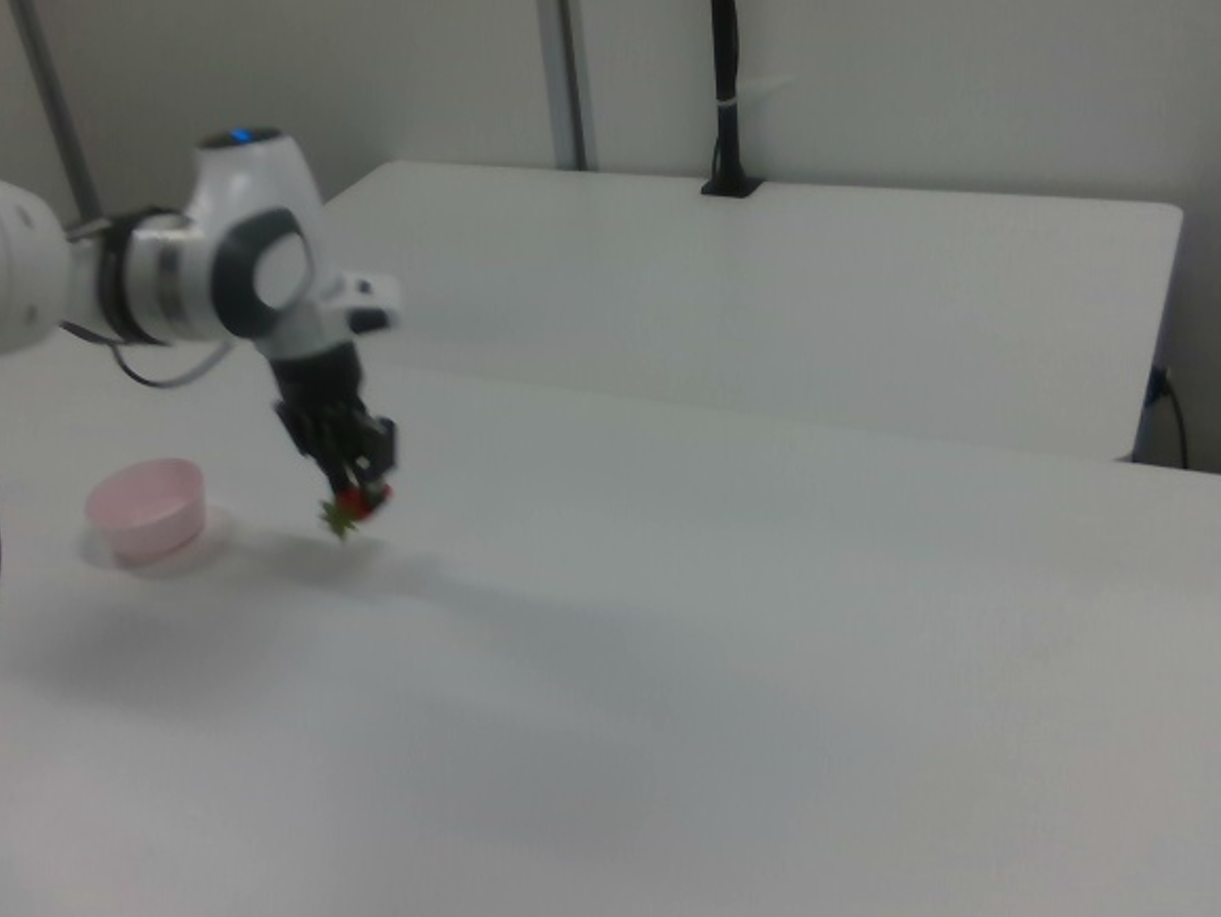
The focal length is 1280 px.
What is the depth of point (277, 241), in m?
0.945
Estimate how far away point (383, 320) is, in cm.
105.2
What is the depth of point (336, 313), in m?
1.041
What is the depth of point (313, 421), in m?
1.129
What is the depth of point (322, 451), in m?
1.159
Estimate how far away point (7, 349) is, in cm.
73.4
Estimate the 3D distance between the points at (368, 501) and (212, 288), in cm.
30.1
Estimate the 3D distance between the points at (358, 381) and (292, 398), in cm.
5.7
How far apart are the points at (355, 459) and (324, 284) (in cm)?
17.0
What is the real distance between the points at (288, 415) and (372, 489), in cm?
10.4
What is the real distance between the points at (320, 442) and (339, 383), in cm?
8.9
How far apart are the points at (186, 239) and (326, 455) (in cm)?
30.1
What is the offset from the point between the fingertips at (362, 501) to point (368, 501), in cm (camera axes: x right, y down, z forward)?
1.0, -0.1, -3.1
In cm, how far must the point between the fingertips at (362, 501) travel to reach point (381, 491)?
4.0
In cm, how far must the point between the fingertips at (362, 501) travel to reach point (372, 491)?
4.3
